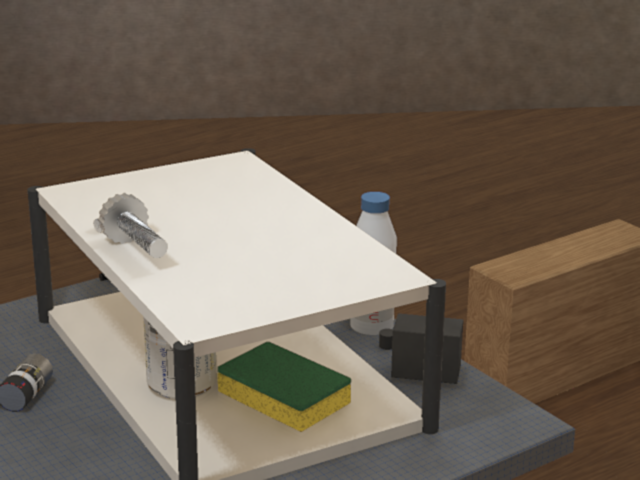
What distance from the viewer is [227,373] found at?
4.290 ft

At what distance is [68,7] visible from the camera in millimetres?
4398

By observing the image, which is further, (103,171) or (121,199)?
(103,171)

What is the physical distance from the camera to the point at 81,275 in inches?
136.25

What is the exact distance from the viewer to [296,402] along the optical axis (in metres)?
1.256

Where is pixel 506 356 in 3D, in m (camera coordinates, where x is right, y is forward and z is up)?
(0.388, 2.785, -0.243)

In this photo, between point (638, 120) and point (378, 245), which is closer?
point (378, 245)

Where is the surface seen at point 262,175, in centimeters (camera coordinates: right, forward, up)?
(-6.3, 147.5, 7.1)

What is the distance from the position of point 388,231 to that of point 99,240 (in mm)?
314

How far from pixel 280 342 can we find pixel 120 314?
0.621 ft

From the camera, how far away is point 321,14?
4.504 metres

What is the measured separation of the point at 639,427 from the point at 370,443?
1679mm

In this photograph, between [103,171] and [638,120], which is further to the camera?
[638,120]

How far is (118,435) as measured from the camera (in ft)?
4.204

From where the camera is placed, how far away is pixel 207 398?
1.317 m

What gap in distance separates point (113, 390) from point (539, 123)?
3437 mm

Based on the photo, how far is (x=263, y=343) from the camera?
4.466ft
